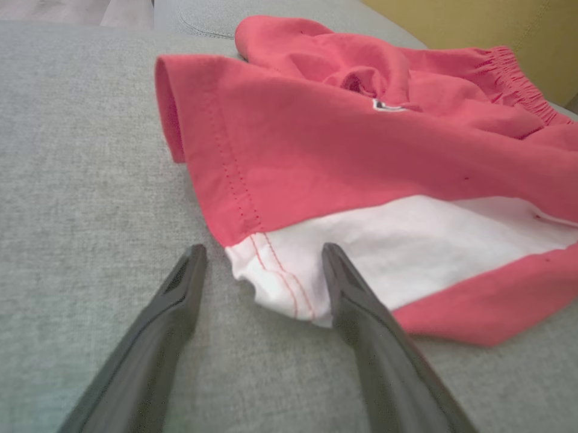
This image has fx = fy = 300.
Operator: the depth at the white hem at (274, 282) (centimeters)? A rough figure will do. Answer in JSON.
Robot: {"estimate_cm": 9}
Operator: Depth check: which is nearer the camera, the spot at pixel (19, 378) or the spot at pixel (494, 408)? Answer in JSON.
Robot: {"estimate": "spot at pixel (19, 378)"}
Operator: Based on this photo, what's the distance between the white hem at (274, 282) and the spot at pixel (256, 266) (centimeters)? A rough figure will do. Answer in JSON.
Robot: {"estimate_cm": 1}
Operator: Please determine how far apart the spot at pixel (418, 296) and the spot at pixel (19, 378) are. Answer in centimeters. A rough figure will do. Answer in JSON.
Robot: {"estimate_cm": 12}
Operator: How much distance separates the camera from the spot at pixel (550, 275) (centimeters)? A rough figure will do. Answer in JSON.
Robot: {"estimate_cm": 12}
Operator: The spot at pixel (494, 408) from the spot at pixel (550, 275), distance (centimeters)? A rough figure will do. Answer in JSON.
Robot: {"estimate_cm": 5}
Operator: Please compare the spot at pixel (147, 36) and the spot at pixel (214, 148) and say which is nearer to the camera. Answer in JSON.
Robot: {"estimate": "spot at pixel (214, 148)"}
Operator: What is the true 3D distance from the spot at pixel (147, 36) to the spot at pixel (214, 148) (centimeters)? A rough figure will do. Answer in JSON.
Robot: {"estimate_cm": 19}
